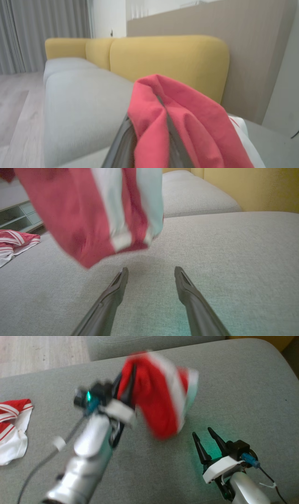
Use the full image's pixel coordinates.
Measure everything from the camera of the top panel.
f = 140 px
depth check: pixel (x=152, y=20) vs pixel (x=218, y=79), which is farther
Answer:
Pixel (x=152, y=20), I'd say.
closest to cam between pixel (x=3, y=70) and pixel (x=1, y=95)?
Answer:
Pixel (x=1, y=95) is closer to the camera.
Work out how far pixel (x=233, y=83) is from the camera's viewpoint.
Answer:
I'd say 0.77 metres.
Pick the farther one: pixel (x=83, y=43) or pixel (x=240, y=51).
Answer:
Pixel (x=83, y=43) is farther.
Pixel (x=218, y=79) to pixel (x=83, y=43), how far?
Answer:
It's about 2.39 metres.
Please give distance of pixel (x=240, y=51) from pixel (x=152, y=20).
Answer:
Just about 0.84 metres.
